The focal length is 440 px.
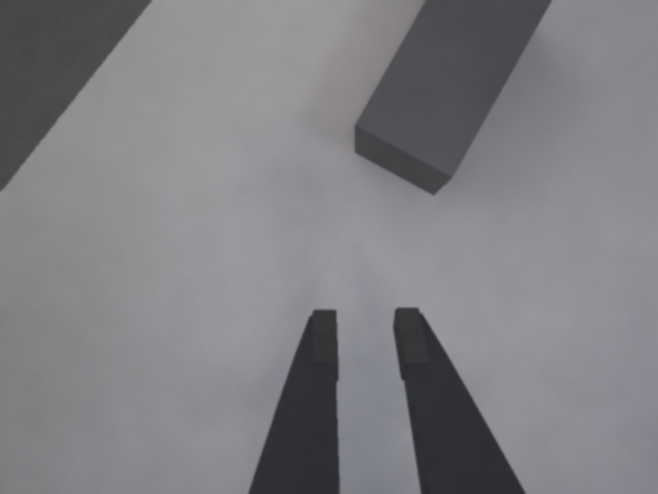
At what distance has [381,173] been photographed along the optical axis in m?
0.312

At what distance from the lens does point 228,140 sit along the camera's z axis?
1.048ft

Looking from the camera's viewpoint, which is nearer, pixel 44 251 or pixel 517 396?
pixel 517 396

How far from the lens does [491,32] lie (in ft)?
0.829

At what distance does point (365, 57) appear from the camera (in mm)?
317

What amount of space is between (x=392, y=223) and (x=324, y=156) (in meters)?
0.067

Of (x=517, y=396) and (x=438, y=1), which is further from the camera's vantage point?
(x=517, y=396)

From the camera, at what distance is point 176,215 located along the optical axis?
1.045 feet

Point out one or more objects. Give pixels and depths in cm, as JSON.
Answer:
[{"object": "block", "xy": [444, 86], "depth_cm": 25.3}]

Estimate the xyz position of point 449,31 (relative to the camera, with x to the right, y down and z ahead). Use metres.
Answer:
(0.069, -0.123, 0.254)

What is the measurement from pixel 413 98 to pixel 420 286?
12.4cm

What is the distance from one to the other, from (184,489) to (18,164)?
3.768ft

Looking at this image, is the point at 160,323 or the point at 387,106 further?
the point at 160,323

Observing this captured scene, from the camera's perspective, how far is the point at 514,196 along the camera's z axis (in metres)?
0.306

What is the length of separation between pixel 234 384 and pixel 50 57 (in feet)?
3.988

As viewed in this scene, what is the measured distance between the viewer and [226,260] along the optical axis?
1.033ft

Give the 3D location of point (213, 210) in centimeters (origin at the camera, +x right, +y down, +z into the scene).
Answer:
(-8.2, -2.6, 31.7)

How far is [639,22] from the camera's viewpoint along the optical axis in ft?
1.010
